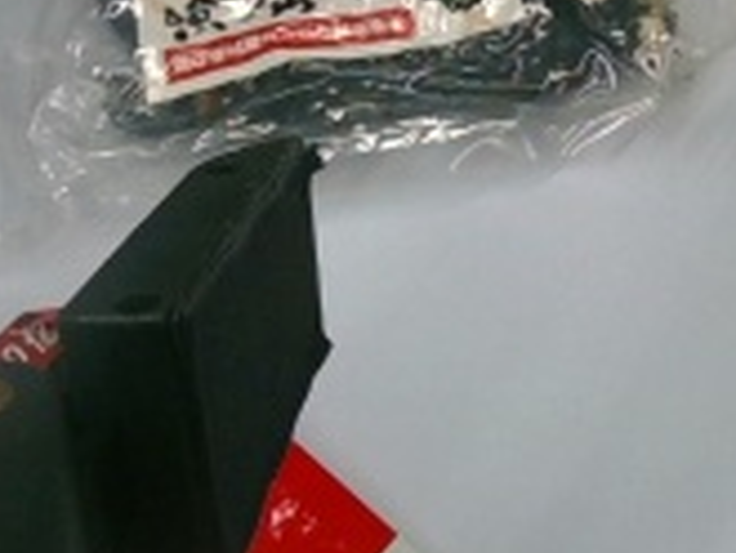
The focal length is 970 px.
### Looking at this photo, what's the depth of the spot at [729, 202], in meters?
~0.286 m

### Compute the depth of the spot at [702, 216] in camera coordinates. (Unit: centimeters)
~28.4 cm

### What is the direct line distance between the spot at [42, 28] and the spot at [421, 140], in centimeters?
~13.1 cm

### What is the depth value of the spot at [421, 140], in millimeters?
~295 mm

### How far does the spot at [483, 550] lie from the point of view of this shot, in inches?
~9.1 in

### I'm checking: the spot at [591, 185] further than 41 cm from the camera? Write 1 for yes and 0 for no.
0

